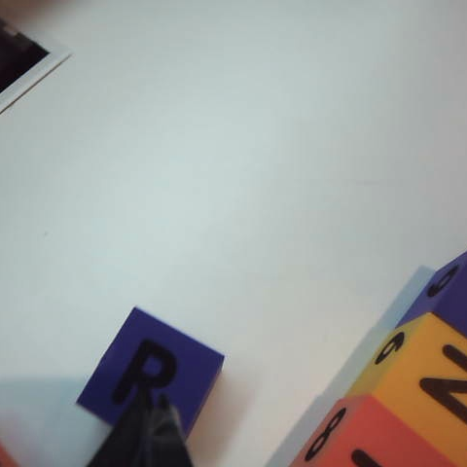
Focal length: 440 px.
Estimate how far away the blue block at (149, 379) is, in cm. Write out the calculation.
True span ~ 5.0 cm
Opposite edges: (104, 355), (200, 408)
Span in the image = sqrt((200 - 104)**2 + (408 - 355)**2) = 110 px
Distance = focal length * true span / span in the image = 440 * 5.0 / 110 = 20.0 cm
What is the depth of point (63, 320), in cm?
26.6
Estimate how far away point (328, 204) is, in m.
0.292
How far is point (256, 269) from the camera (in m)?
0.275
